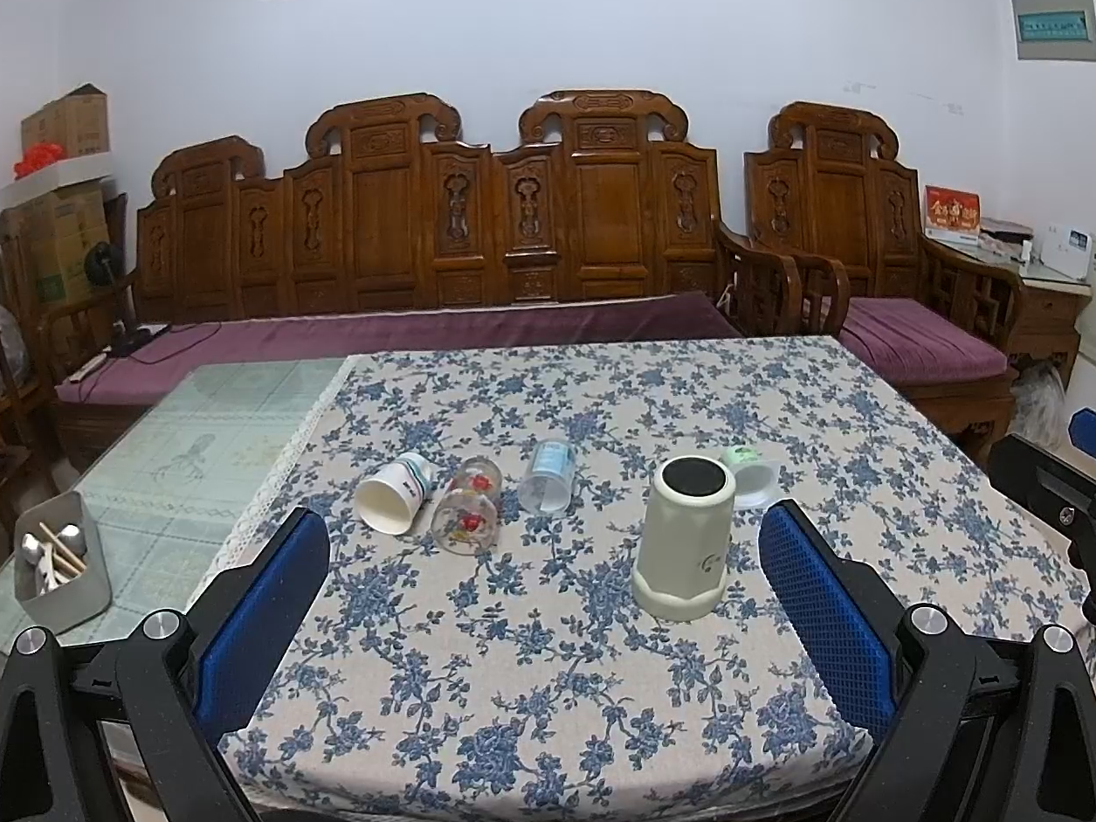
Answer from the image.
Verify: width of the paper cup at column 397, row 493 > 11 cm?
no
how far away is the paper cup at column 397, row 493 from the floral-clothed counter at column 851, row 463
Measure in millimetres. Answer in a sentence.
Between the floral-clothed counter at column 851, row 463 and the paper cup at column 397, row 493, the distance is 576 mm.
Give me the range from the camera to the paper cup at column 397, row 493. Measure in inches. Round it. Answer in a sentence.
The camera sees the paper cup at column 397, row 493 at a depth of 21 in.
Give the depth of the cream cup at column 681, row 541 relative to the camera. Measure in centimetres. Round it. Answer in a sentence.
The depth of the cream cup at column 681, row 541 is 41 cm.
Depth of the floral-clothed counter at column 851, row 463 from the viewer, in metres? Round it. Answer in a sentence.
Relative to the camera, the floral-clothed counter at column 851, row 463 sits at a depth of 0.63 m.
